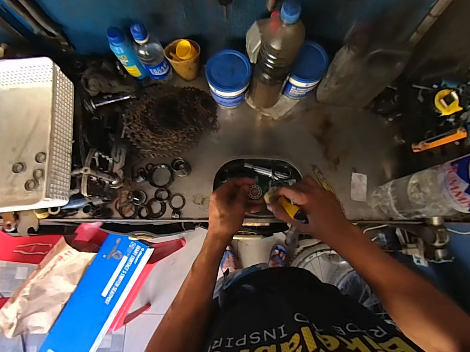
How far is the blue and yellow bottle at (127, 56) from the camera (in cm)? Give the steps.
Endpoints: (109, 27), (142, 79)
Actual size ~ 14.6 cm
Size in pixels = sqrt((142 - 109)**2 + (79 - 27)**2) = 62 px
Focal length ~ 240 px
Depth = focal length * actual size / size in pixels = 240 * 14.6 / 62 = 56.5 cm
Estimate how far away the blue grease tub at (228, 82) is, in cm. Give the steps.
Endpoints: (228, 49), (228, 108)
Actual size ~ 14.5 cm
Size in pixels = 108 - 49 = 59 px
Depth = focal length * actual size / size in pixels = 240 * 14.5 / 59 = 59.0 cm
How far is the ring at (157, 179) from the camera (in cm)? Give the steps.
Endpoints: (147, 176), (174, 176)
Actual size ~ 6.6 cm
Size in pixels = 174 - 147 = 27 px
Depth = focal length * actual size / size in pixels = 240 * 6.6 / 27 = 58.7 cm
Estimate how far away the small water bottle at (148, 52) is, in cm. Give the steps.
Endpoints: (137, 23), (162, 80)
Actual size ~ 14.6 cm
Size in pixels = sqrt((162 - 137)**2 + (80 - 23)**2) = 62 px
Depth = focal length * actual size / size in pixels = 240 * 14.6 / 62 = 56.5 cm
